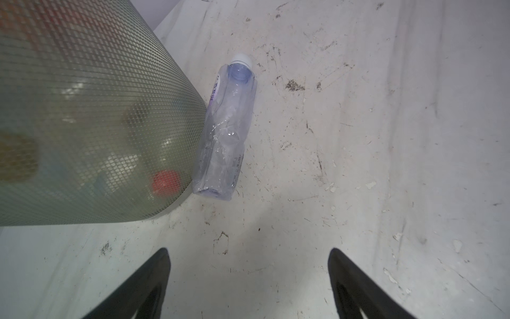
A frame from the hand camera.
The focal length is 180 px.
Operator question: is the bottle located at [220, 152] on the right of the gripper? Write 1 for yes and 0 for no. 0
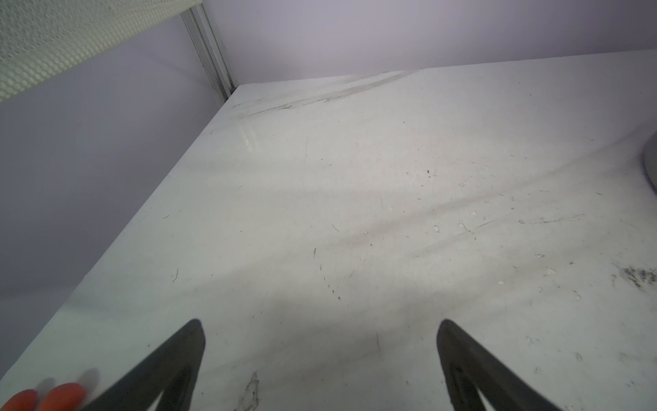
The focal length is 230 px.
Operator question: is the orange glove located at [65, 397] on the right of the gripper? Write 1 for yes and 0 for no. 0
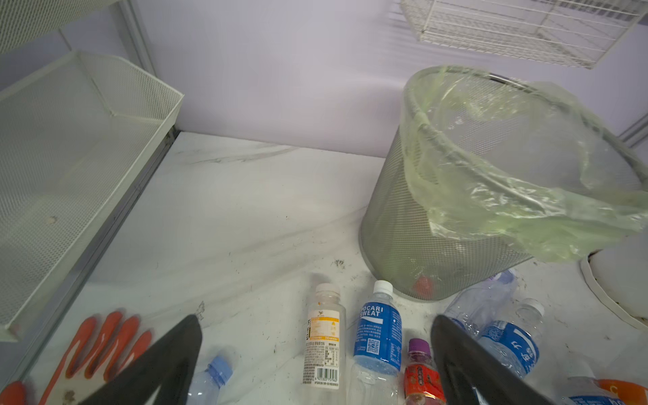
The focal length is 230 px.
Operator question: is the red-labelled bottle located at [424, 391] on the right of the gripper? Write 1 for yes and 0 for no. 1
